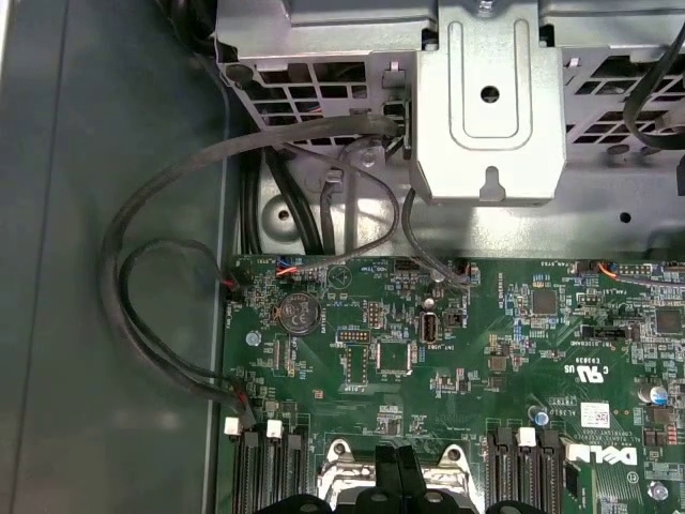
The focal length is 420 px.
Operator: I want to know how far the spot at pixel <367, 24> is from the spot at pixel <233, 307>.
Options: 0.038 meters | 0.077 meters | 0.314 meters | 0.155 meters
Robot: 0.155 meters
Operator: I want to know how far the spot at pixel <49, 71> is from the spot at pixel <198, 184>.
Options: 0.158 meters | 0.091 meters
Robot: 0.091 meters
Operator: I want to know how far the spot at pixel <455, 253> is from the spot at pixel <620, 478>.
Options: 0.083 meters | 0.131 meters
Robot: 0.131 meters
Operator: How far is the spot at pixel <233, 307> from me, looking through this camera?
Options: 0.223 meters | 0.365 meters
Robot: 0.223 meters
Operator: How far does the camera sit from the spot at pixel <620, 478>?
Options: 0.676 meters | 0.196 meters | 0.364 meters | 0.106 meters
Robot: 0.196 meters
